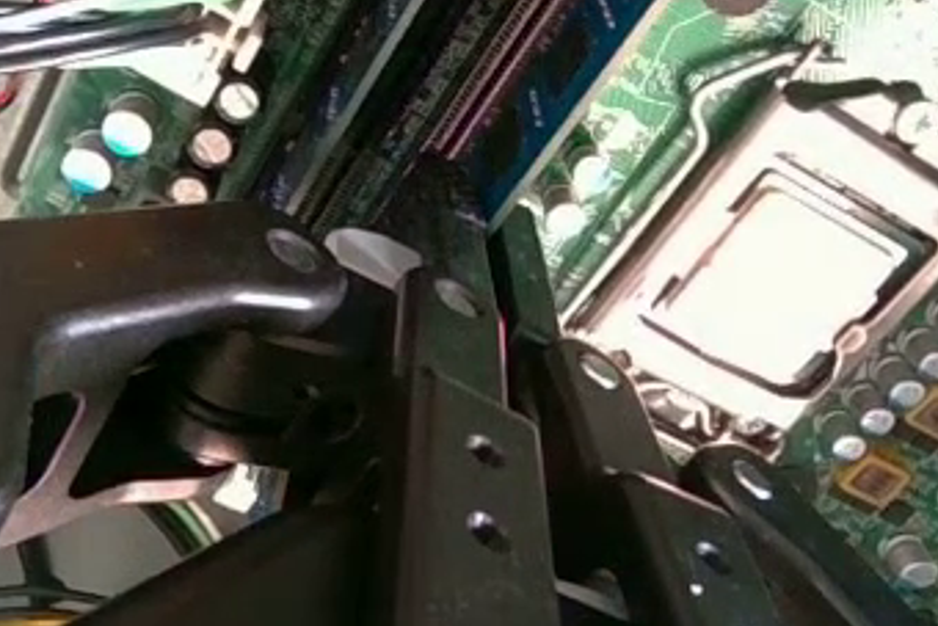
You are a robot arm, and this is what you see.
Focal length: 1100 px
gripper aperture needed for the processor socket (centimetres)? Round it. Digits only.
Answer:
6
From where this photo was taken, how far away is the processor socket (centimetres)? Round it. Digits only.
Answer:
18
